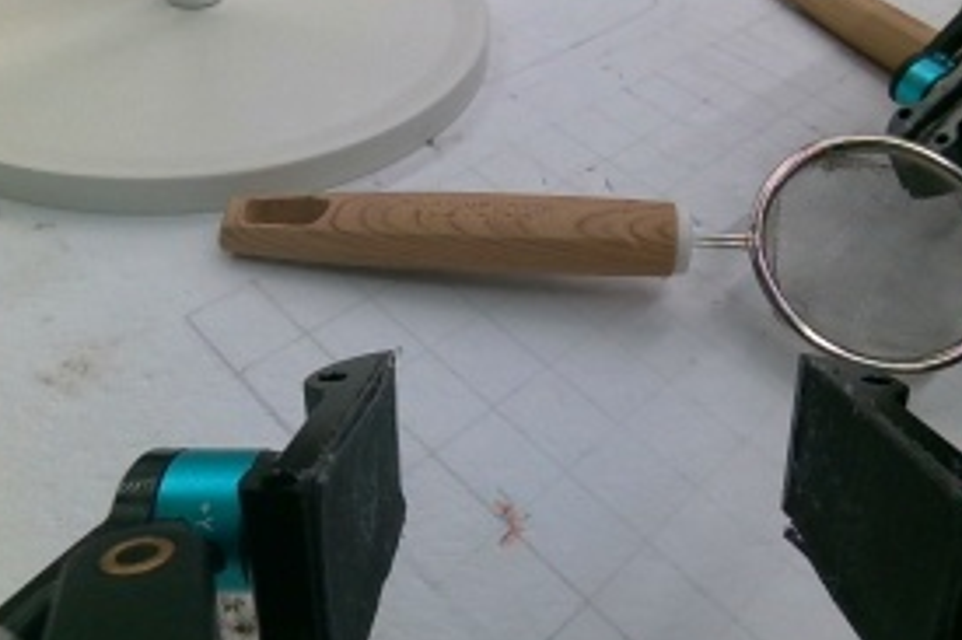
Operator: How much jaw opening does the wooden handle seen at x=446, y=232 require? No need to be exact.
Robot: 20 millimetres
Operator: Find the depth of the wooden handle seen at x=446, y=232. No need to be exact.
Robot: 197 millimetres
Operator: Could you estimate how far the white utensil stand is from the camera? No need to be exact.
Robot: 230 millimetres
Operator: The wooden handle seen at x=446, y=232, length end to end? No need to be exact.
Robot: 119 millimetres
